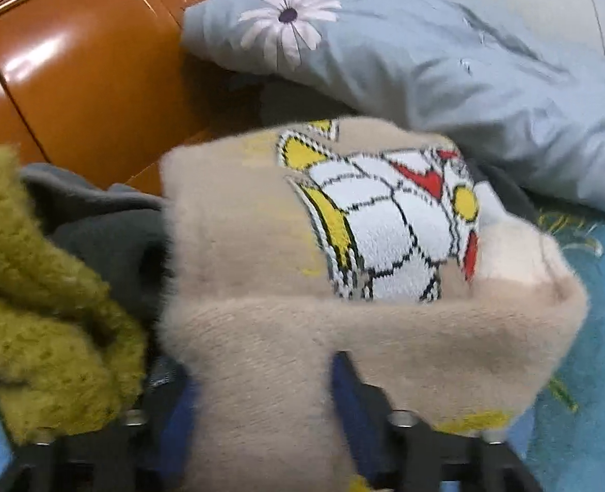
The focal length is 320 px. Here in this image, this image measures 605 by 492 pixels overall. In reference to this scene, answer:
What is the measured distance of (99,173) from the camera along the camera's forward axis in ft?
1.293

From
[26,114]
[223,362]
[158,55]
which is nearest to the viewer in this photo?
[223,362]

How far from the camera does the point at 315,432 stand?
0.086 m

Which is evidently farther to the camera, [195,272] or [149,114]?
[149,114]

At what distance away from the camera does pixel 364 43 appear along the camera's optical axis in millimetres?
260

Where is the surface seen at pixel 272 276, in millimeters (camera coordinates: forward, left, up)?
(100, 9, -10)

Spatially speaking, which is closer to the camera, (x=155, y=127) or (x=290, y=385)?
(x=290, y=385)

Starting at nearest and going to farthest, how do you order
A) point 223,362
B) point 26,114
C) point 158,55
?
point 223,362 < point 26,114 < point 158,55

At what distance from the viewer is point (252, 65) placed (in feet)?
1.098

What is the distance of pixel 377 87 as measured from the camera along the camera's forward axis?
274mm

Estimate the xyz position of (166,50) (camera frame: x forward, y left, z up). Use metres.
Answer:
(0.410, 0.202, 0.318)

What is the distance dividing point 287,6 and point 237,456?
0.380 meters

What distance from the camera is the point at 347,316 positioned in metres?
0.100

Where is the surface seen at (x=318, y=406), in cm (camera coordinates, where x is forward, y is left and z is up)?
(9.0, -0.6, -4.9)

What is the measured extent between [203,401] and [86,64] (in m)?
0.491

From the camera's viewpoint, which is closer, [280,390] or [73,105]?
[280,390]

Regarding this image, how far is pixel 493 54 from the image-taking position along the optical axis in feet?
0.781

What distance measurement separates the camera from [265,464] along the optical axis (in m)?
0.078

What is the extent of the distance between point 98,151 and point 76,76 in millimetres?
125

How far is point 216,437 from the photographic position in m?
0.080

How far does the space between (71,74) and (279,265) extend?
464 millimetres

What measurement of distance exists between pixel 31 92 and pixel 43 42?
0.087 m
